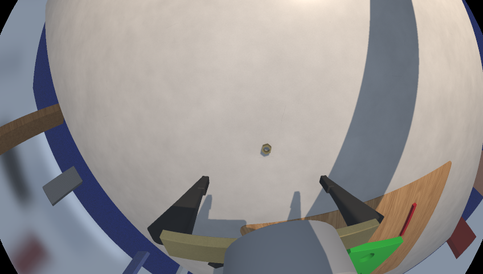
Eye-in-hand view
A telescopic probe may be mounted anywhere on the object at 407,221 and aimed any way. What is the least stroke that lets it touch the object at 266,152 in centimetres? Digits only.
29.9
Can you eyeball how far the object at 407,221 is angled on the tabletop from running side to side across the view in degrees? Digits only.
71
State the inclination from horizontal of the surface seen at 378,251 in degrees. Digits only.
0
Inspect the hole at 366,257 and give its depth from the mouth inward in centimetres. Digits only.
1.0
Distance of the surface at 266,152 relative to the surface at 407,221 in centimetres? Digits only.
33.3
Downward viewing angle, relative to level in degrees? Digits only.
67
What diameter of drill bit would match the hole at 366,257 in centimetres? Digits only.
3.8
